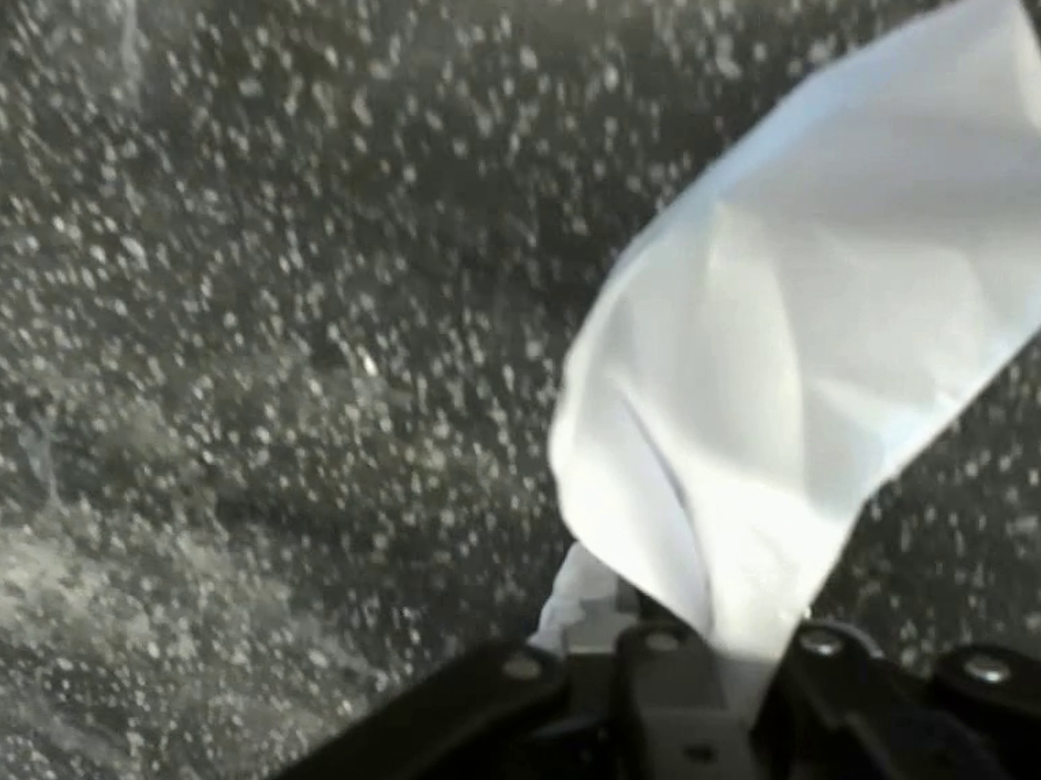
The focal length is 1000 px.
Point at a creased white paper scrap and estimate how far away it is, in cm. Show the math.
Pixel: (824, 319)
Edges: (607, 567), (1039, 46)
Size in the image = sqrt((1039 - 607)^2 + (567 - 46)^2) = 677 px
Physical size: about 8.6 cm
Depth = focal length * physical size / size in the image = 1000 * 8.6 / 677 = 12.7 cm
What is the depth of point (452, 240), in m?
0.160
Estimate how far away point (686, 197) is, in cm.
13.9
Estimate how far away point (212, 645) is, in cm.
20.9
